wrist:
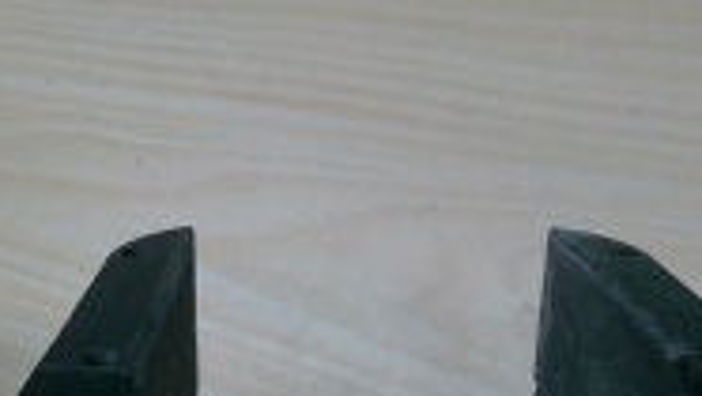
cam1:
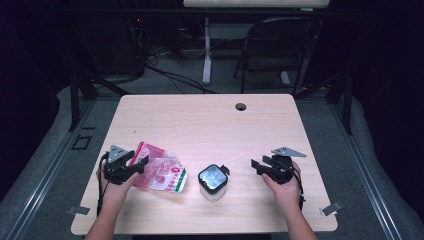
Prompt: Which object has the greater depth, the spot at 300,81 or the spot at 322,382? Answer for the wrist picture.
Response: spot at 300,81

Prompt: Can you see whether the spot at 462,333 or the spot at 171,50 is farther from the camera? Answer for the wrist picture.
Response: spot at 171,50

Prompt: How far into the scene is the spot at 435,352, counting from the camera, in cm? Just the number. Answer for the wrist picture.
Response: 17.0

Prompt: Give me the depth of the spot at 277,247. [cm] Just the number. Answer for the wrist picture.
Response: 19.5

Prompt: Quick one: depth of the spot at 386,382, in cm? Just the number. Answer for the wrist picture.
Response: 16.8

